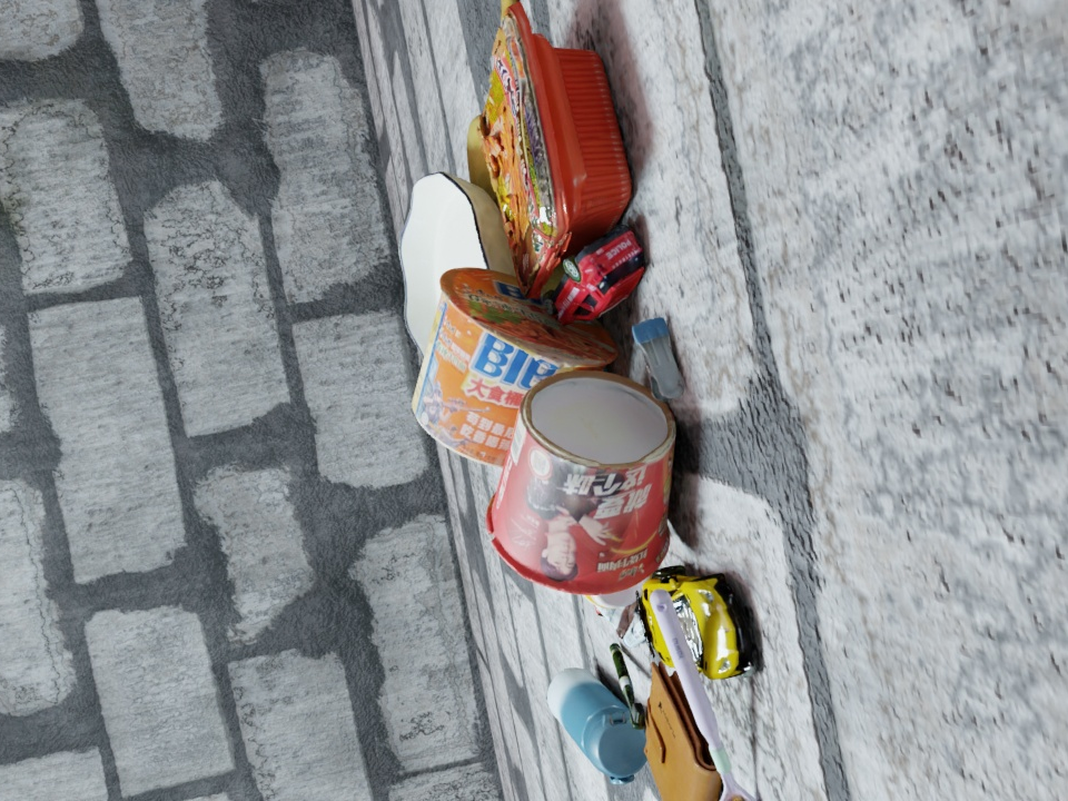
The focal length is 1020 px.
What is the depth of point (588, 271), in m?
0.723
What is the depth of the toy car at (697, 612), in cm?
69.7
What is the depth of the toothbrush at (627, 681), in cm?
92.7
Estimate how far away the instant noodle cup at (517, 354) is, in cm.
81.4
